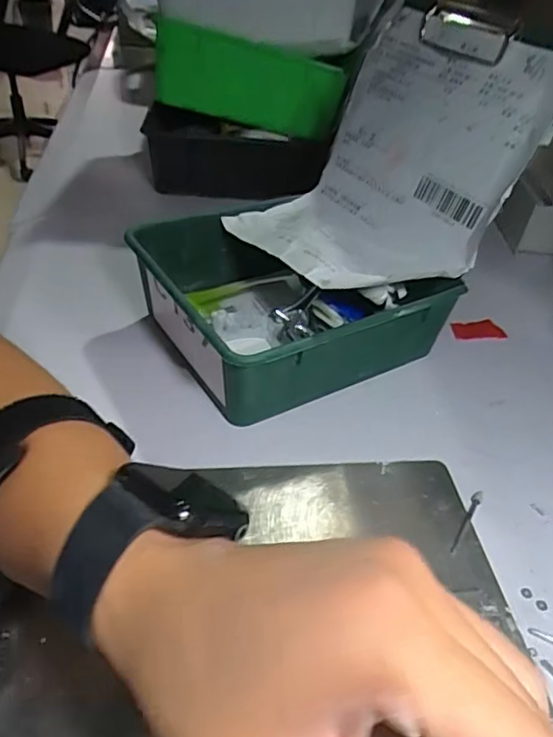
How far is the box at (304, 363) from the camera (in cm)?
38.4
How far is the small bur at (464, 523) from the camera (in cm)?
29.9
